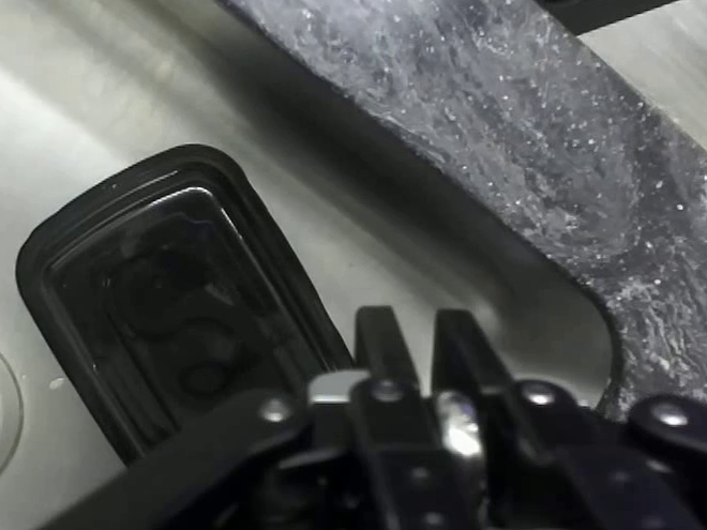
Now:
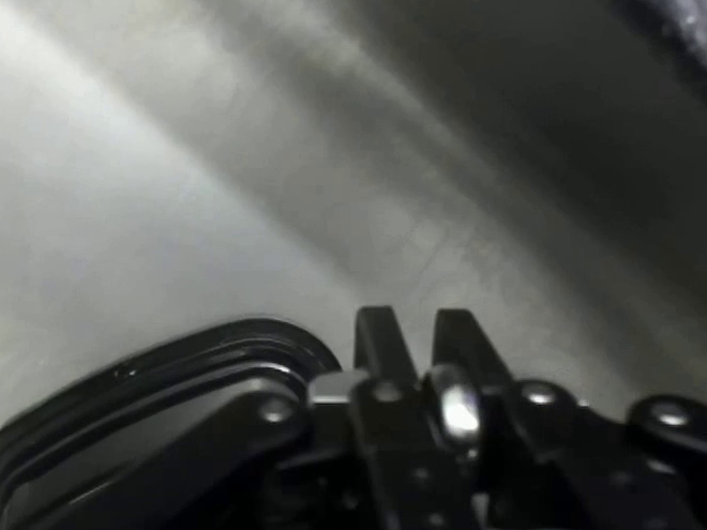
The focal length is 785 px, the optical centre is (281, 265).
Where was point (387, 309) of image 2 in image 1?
on the gripper
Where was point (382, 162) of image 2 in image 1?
[198, 124]
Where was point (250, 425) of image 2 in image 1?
on the gripper
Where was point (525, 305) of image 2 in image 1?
[296, 208]
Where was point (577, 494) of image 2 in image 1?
on the gripper
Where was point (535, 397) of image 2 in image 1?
on the gripper
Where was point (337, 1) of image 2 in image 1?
[159, 30]
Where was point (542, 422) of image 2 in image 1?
on the gripper
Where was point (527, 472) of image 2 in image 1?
on the gripper
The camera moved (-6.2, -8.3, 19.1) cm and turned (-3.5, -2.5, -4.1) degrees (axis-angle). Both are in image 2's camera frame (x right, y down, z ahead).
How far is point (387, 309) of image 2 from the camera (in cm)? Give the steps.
Match in image 1: it moves with the camera, so can't triangulate
Depth ≈ 16.6 cm
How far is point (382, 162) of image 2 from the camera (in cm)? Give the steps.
Match in image 1: (198, 124)
Lens distortion: small
Without the rotation = (198, 124) rotated by (3.5, 2.5, 4.1) degrees = (244, 70)
Shift in x = 244 − 382 = -138 px
Pixels from centre = 244 − 281 = -37 px
Depth = (focal length × move right − pixels from centre × move ahead) / shift = (785 × (-6.2) − (-37) × 19.1) / (-138) = (-4867 − (-706.7)) / (-138) = -4160.3 / (-138) = 30.1 cm
